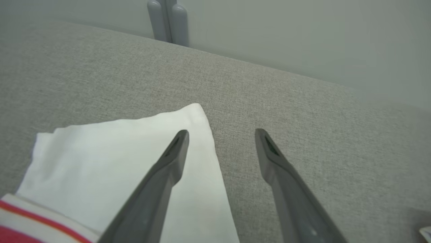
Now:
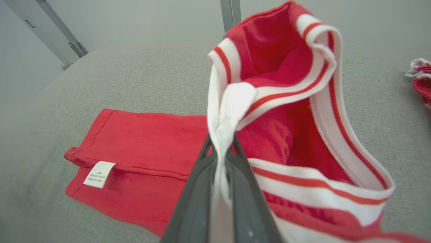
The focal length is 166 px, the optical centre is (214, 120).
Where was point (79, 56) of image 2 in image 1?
out of view
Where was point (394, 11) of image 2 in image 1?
[365, 29]
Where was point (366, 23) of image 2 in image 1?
[329, 36]
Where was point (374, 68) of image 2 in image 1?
[349, 190]
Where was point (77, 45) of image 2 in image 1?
out of view
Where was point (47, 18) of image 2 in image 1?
out of view
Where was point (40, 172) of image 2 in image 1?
out of view
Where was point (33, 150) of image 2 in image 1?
out of view
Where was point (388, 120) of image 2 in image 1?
out of view
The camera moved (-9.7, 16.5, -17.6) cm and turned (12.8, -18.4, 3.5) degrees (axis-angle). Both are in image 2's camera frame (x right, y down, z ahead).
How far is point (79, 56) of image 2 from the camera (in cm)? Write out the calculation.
In image 1: out of view, so can't triangulate
Estimated depth ≈ 107.0 cm
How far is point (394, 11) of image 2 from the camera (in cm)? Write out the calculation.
In image 1: (365, 29)
Lens distortion: too large to triangulate
Estimated depth ≈ 45.0 cm
